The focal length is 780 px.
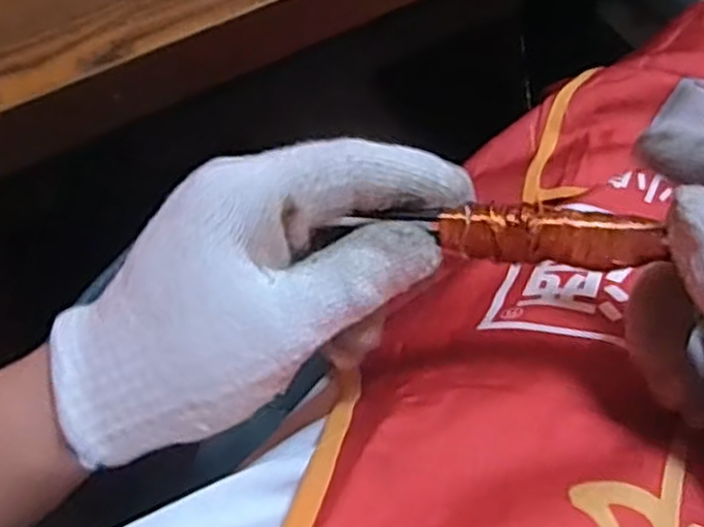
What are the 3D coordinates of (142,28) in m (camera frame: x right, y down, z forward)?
(-0.106, -0.120, 0.391)

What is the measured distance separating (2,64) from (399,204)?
234 millimetres

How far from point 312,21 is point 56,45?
0.135 metres

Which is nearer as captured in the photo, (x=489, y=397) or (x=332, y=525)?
(x=332, y=525)

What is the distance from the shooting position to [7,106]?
0.375 meters

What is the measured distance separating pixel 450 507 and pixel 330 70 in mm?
1060

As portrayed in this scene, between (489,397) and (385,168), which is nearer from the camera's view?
(385,168)

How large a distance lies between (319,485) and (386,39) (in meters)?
1.068

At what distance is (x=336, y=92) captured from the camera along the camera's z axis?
126.0cm

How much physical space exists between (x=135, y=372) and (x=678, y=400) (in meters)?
0.188

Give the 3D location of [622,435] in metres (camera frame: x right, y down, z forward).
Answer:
(0.095, 0.059, 0.277)

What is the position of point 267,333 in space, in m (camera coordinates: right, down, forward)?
(-0.028, 0.022, 0.264)

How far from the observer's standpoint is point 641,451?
0.270m

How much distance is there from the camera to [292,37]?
1.409 ft

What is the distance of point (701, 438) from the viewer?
276 mm

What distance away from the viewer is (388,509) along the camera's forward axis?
0.256 m

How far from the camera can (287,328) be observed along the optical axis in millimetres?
267

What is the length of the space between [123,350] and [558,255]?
0.149m

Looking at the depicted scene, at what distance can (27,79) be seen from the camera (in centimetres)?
37.8

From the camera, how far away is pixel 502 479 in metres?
0.264
